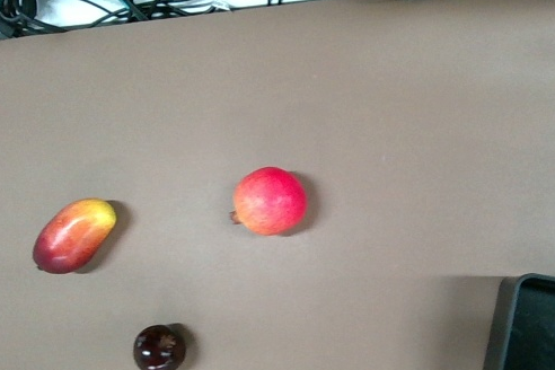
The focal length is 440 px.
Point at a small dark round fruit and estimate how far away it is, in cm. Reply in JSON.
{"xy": [159, 350], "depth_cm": 50.8}
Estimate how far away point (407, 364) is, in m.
0.498
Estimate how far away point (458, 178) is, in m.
0.485
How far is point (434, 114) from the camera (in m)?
0.490
